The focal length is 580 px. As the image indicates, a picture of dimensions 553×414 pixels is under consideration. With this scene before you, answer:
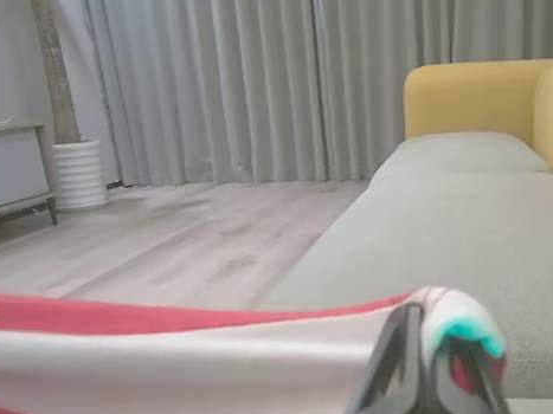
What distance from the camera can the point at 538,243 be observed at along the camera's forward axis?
0.79 meters

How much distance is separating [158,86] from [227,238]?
1888 mm

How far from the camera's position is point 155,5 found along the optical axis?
159.67 inches

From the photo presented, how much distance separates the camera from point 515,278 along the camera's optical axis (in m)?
0.66

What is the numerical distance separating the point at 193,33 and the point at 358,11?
1.05 metres

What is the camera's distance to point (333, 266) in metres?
0.81

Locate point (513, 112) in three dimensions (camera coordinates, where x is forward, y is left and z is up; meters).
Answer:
(2.603, -1.082, 0.449)

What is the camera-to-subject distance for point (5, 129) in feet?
9.72

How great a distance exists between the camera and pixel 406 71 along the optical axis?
144.46 inches

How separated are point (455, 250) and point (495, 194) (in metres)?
0.45

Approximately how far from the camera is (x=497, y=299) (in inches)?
23.65

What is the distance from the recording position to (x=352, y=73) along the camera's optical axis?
12.373ft

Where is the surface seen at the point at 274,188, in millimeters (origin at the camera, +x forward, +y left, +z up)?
(3741, 5, 108)

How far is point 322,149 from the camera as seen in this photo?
3.92 meters

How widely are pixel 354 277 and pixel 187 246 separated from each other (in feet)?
6.06

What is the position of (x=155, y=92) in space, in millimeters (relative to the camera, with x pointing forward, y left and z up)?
(4177, 745, 724)
